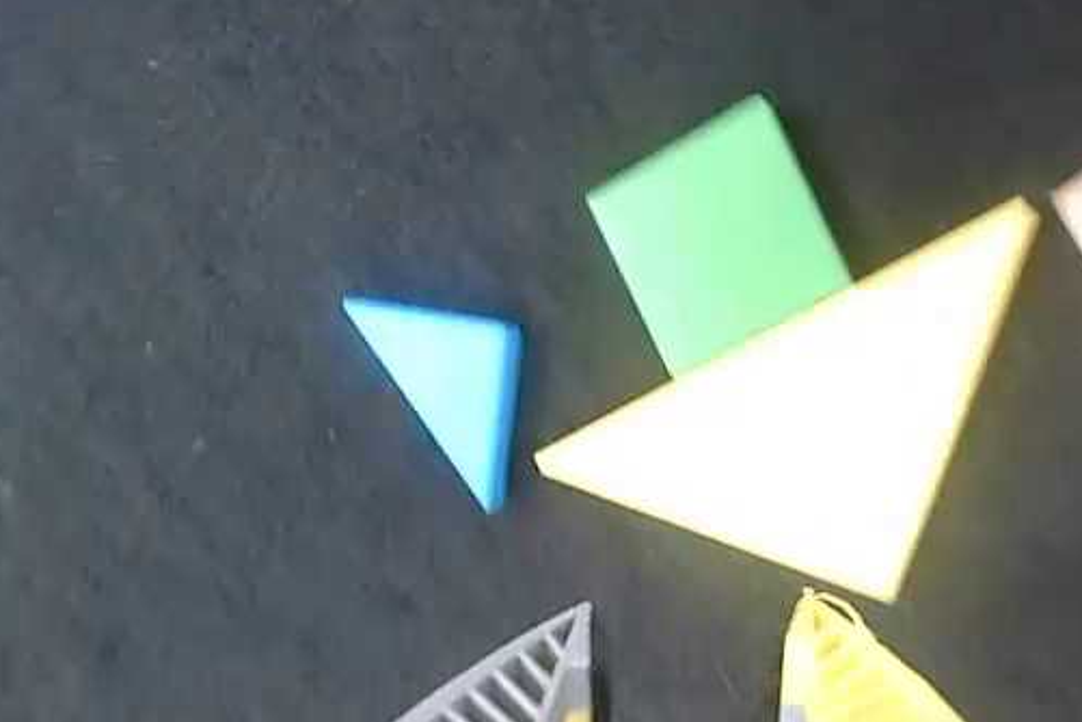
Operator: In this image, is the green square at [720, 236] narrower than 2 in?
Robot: yes
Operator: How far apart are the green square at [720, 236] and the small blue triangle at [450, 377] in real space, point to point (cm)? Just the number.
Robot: 5.7
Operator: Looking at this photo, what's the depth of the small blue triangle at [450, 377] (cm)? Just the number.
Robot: 18.3
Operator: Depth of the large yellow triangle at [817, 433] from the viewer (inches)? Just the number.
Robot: 6.6
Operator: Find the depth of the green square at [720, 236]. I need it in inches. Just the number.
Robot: 6.5
